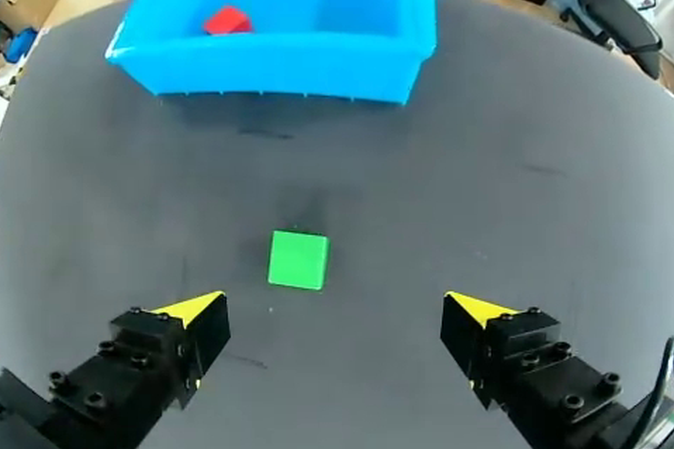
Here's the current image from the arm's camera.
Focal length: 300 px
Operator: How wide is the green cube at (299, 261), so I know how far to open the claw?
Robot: 3.0 centimetres
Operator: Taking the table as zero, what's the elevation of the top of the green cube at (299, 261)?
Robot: 2.8 centimetres
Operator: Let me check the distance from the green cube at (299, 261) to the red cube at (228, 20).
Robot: 18.6 centimetres
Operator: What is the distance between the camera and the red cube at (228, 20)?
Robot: 18.9 centimetres
